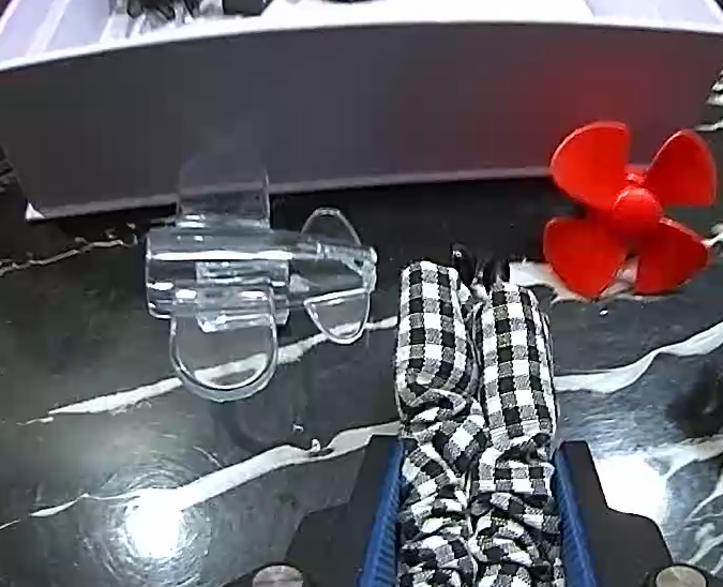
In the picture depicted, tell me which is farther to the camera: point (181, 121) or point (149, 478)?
point (181, 121)

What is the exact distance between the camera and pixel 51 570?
0.448 ft

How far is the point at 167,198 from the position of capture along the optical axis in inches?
7.80

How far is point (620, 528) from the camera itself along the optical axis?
8.7cm

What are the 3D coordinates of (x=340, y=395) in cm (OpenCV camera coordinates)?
(-0.6, 2.5, 16.2)

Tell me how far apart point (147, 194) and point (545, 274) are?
0.403ft

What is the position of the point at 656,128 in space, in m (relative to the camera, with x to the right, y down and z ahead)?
(0.092, -0.053, 0.187)

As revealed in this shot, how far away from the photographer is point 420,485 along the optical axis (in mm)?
107

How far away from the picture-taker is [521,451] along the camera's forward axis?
0.111 m

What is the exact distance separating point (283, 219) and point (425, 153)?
4.7 centimetres

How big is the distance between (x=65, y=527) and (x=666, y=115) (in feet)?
0.676

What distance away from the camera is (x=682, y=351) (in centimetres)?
16.5

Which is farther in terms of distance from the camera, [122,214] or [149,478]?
[122,214]

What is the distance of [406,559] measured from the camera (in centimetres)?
10.2

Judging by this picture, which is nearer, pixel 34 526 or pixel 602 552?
pixel 602 552

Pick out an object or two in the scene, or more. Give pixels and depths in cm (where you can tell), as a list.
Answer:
- checked scrunchie [468,475]: 10.9 cm
- open white box [366,98]: 17.4 cm
- clear plastic stand [251,281]

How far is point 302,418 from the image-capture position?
159mm

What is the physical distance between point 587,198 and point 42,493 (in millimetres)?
161
